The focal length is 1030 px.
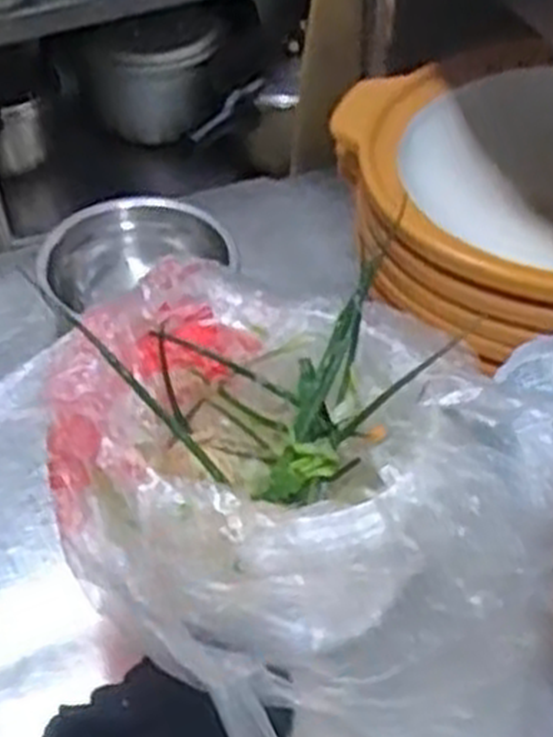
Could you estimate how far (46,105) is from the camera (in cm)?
219.1

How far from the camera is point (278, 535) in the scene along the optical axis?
58.5 cm

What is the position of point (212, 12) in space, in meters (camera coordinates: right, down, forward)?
(-0.121, -0.661, 2.066)

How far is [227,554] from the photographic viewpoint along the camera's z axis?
22.97 inches

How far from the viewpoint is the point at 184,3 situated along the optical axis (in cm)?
197.5

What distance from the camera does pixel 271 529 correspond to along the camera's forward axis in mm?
583

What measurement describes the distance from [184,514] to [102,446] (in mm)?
72

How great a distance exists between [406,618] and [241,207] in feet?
1.98

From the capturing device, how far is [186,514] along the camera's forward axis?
0.58m

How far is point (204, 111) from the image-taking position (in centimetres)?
230.5

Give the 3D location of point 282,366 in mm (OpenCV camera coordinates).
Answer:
(4, 0, 716)

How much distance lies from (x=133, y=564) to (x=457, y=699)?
223mm

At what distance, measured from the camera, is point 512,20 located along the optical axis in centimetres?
99.7

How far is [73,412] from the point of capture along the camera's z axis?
627mm

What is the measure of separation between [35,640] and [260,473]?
8.01 inches

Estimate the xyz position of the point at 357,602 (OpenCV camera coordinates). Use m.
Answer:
(0.051, 0.148, 0.638)
